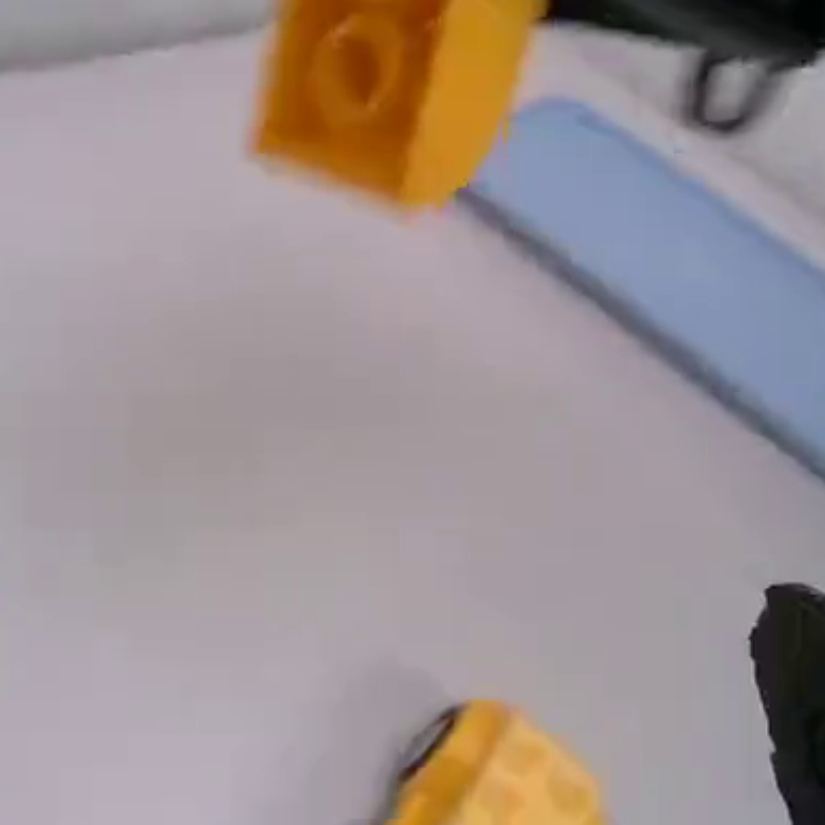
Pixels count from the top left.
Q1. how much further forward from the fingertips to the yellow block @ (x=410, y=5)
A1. 0.062 m more.

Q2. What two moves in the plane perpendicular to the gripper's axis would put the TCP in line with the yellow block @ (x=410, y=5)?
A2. It's 0.008 m right and 0.062 m up in the gripper's frame.

